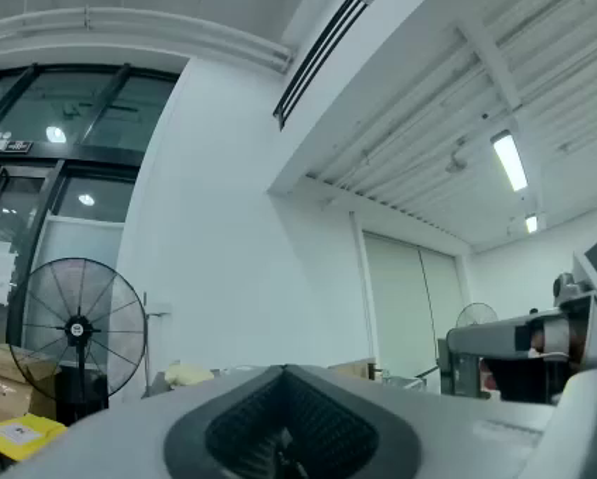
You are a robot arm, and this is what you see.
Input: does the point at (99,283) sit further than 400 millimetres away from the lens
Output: yes
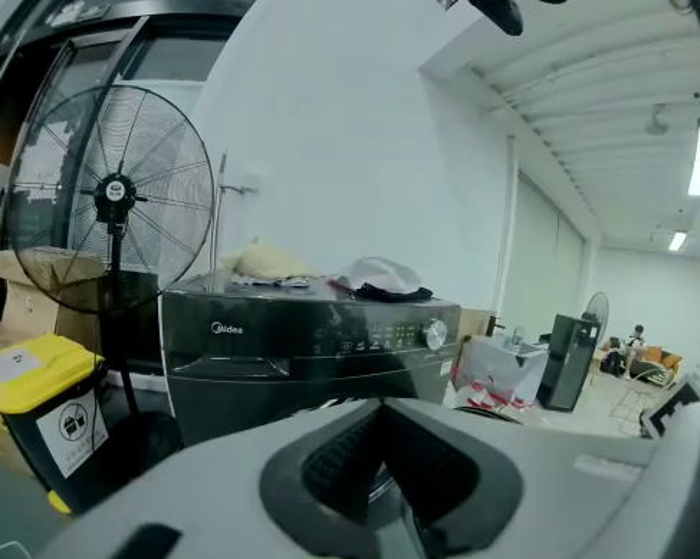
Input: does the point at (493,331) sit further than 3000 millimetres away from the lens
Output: no
